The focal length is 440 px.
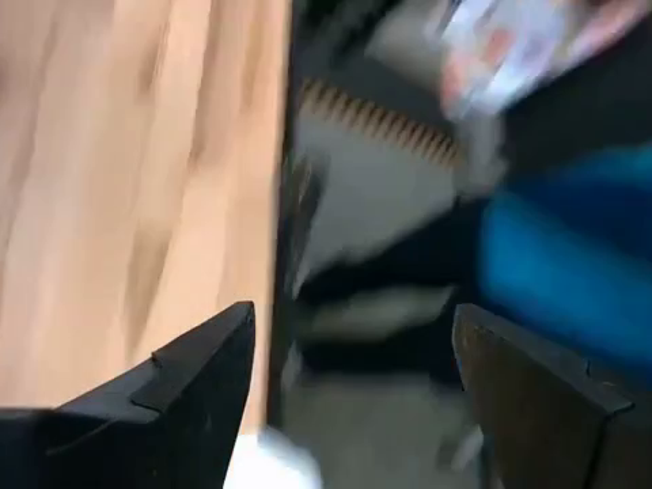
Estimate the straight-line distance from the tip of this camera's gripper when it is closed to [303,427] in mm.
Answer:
1227

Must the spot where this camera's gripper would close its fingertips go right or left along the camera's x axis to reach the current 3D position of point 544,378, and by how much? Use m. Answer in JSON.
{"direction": "right", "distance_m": 0.026}

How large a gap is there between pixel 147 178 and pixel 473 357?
0.373 metres

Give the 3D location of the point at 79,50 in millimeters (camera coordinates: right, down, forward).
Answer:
(-221, -174, 391)

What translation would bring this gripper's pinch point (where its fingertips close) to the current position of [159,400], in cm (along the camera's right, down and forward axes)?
(-3.2, 0.1, -5.0)

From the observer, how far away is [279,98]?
52.5cm

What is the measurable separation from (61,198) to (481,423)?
36.3 cm

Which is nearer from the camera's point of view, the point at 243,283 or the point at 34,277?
the point at 34,277

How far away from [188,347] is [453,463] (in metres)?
1.727

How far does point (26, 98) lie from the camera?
0.353 metres

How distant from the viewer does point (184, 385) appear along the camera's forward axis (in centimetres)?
6.4

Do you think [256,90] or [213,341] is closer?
[213,341]

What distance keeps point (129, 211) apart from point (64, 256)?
65 mm

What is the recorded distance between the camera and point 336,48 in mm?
794

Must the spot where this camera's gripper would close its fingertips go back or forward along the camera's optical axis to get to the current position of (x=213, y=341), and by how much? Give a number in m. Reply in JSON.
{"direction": "back", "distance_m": 0.029}

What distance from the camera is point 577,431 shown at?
2.51 inches

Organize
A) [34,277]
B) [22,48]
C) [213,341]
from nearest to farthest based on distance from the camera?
[213,341]
[34,277]
[22,48]

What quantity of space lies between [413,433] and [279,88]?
130.2 cm

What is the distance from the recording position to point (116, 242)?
0.367 meters

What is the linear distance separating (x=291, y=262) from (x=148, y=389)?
0.418 m

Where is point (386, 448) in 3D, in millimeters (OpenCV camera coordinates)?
(192, 650, 1389)

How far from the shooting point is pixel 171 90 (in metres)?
0.440

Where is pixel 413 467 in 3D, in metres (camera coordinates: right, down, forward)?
(0.288, 0.736, 1.436)

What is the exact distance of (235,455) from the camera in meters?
0.380

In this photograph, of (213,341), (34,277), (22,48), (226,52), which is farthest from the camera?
(226,52)

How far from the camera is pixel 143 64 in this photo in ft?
1.404
